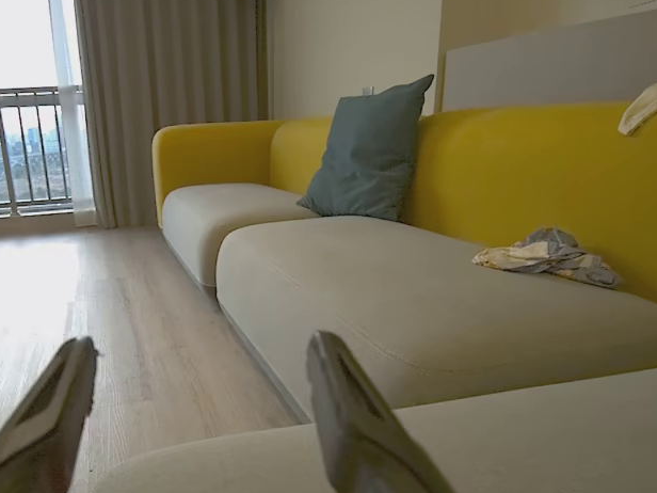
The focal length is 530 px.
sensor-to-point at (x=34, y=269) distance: 2.32 m
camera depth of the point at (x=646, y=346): 0.86 m
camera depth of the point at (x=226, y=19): 3.45 m
